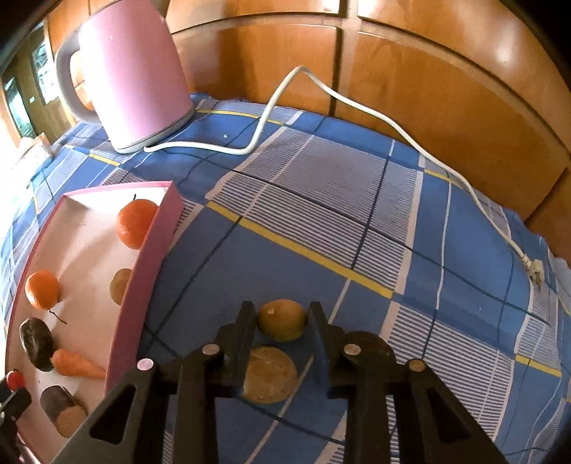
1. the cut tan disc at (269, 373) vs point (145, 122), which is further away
point (145, 122)
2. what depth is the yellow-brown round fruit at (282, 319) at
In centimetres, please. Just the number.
11.5
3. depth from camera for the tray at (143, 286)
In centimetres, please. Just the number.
12.2
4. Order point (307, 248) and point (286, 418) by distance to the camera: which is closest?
point (286, 418)
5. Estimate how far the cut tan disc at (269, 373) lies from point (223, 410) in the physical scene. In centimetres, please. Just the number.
4.5
